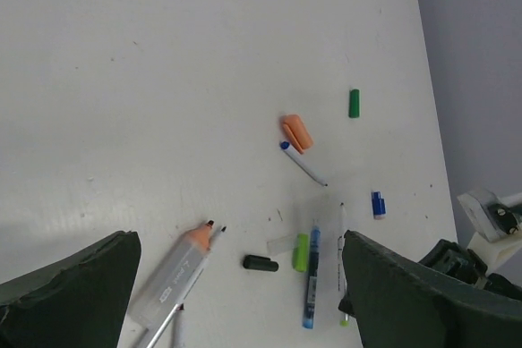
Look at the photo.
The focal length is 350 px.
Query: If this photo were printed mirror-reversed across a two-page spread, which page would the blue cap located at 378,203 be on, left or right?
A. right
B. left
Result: B. left
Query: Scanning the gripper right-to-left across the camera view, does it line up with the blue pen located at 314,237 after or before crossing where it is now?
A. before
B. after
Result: A. before
